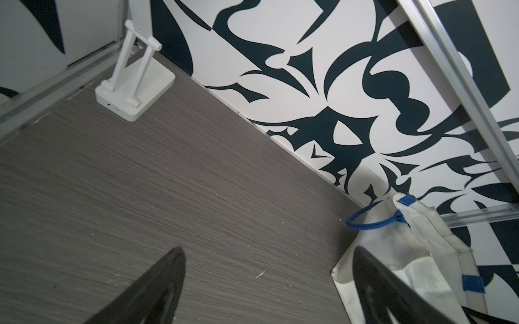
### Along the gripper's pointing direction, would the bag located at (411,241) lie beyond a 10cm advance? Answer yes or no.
Yes.

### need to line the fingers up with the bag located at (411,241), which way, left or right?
right

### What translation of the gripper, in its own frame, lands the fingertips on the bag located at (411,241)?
30.2cm right, 22.5cm down, 19.5cm forward.

